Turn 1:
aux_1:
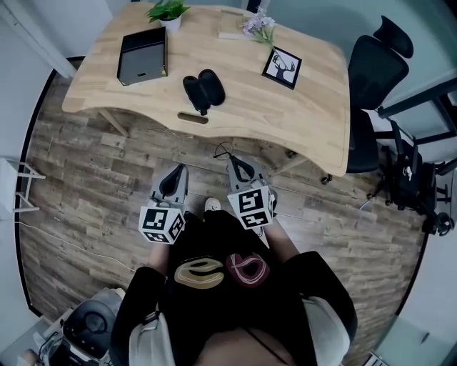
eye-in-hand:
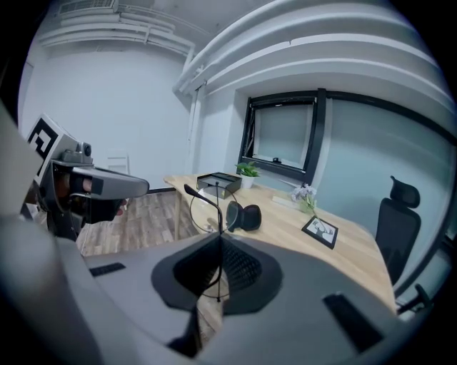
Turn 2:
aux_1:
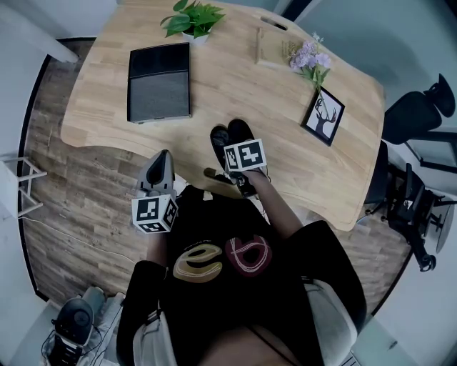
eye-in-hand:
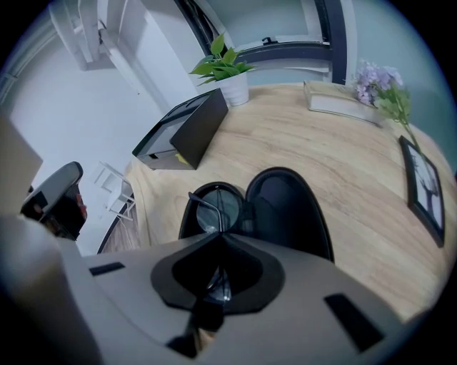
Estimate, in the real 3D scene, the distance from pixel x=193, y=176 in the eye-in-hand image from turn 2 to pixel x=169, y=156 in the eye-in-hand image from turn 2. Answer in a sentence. My estimate is 0.06 m.
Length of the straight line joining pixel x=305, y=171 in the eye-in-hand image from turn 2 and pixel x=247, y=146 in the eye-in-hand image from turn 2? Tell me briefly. roughly 0.11 m
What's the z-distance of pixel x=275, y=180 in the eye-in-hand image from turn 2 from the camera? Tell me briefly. Looks like 0.13 m.
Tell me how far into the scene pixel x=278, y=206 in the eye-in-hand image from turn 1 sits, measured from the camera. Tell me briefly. Maybe 0.58 m.
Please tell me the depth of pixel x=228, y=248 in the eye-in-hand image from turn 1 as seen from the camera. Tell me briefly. Maybe 0.09 m.
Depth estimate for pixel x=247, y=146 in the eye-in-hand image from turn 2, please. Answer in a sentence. Its depth is about 0.20 m.
